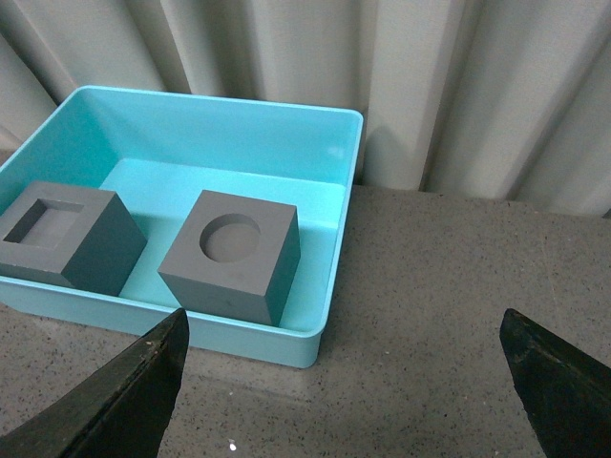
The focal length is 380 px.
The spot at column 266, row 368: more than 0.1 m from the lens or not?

yes

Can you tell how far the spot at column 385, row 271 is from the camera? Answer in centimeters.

Depth: 38 cm.

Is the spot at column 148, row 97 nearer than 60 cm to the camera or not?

yes

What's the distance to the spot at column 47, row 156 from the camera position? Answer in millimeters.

It's 388 mm away.

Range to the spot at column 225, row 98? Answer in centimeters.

The camera is 40 cm from the spot at column 225, row 98.

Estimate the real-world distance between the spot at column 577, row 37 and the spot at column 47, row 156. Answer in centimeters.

The distance is about 49 cm.

